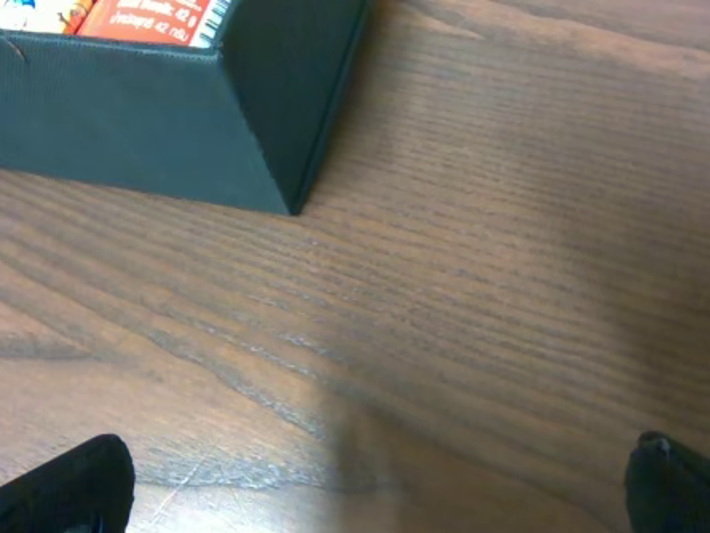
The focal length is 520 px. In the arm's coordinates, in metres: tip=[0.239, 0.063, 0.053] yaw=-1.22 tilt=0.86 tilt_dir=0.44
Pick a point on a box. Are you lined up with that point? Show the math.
Box: pixel (173, 120)
Going straight down, the gripper lands at: (393, 493)
Gap right in the image ~ -0.061 m
Gap up in the image ~ 0.100 m
Image right, in the arm's axes = (cos(yaw), sin(yaw)) = (cos(-1.22), sin(-1.22)) = (0.344, -0.939)
Image up, in the arm's axes = (-sin(yaw), cos(yaw)) = (0.939, 0.344)
Move = gap right * image right + gap up * image up = -0.061 * (0.344, -0.939) + 0.100 * (0.939, 0.344) = (0.073, 0.092) m
Goal = tip + move = (0.239, 0.063) + (0.073, 0.092) = (0.312, 0.155) m
Length of the move = sqrt(0.073**2 + 0.092**2) = 0.117 m
Lined up (within 0.02 m)? 0.117 >= 0.02, so no
